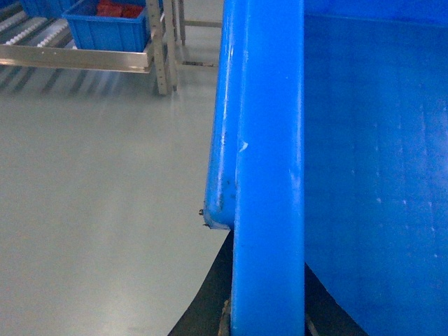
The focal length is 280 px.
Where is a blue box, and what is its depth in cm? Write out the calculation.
Position in the image: (112, 31)
Opposite edges: (69, 23), (148, 28)
Size in pixels = sqrt((148 - 69)^2 + (28 - 23)^2) = 79 px
Actual size ≈ 34.4 cm
Depth = focal length * actual size / size in pixels = 280 * 34.4 / 79 = 121.9 cm
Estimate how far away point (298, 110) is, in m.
0.069
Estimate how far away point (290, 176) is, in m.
0.065
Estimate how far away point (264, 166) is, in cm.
6.6
